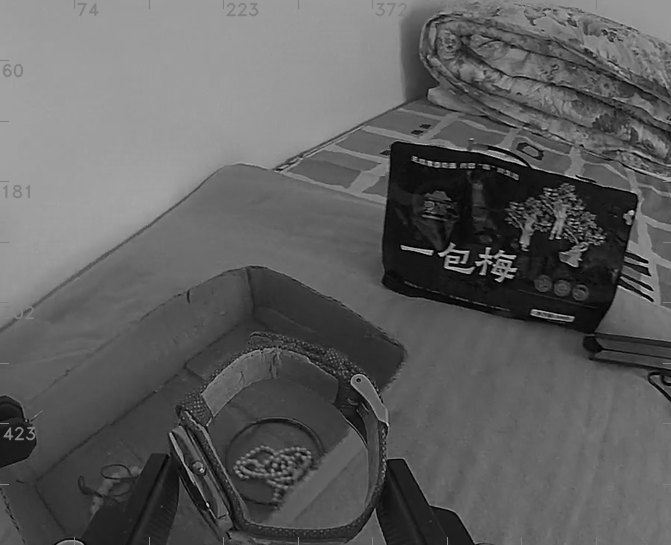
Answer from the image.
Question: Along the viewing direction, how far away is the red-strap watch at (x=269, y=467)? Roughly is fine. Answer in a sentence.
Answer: That's 11 inches.

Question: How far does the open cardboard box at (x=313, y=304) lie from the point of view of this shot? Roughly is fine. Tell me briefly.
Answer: Maybe 14 inches.

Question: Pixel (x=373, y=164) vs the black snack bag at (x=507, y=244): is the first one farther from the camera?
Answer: yes

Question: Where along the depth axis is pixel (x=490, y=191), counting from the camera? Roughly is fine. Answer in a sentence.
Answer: I'd estimate 16 inches.

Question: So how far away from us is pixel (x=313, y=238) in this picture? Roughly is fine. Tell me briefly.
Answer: 21 inches from the camera.

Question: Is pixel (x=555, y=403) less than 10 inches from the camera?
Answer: no

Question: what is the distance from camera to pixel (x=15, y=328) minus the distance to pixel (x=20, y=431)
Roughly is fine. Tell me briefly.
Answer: Estimated 10 inches.

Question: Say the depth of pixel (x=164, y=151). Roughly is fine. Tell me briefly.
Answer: Looks like 22 inches.

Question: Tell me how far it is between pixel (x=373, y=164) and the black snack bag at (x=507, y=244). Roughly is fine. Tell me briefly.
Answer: 16 inches or so.

